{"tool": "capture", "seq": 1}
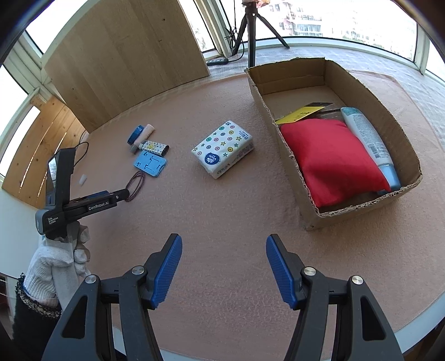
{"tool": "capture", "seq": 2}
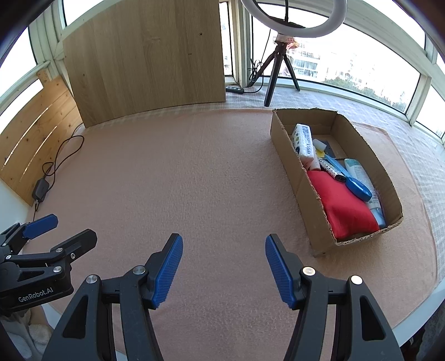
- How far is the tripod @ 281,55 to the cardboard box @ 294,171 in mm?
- 357 mm.
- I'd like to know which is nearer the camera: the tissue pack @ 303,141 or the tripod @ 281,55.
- The tissue pack.
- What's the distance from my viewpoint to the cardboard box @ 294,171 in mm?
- 242 mm.
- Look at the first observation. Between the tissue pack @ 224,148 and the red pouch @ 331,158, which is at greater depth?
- The tissue pack.
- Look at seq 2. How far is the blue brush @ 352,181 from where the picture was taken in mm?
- 197 mm.
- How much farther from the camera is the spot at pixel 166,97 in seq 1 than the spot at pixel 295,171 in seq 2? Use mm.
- 161 mm.
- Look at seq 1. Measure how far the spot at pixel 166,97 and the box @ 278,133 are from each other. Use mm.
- 372 mm.
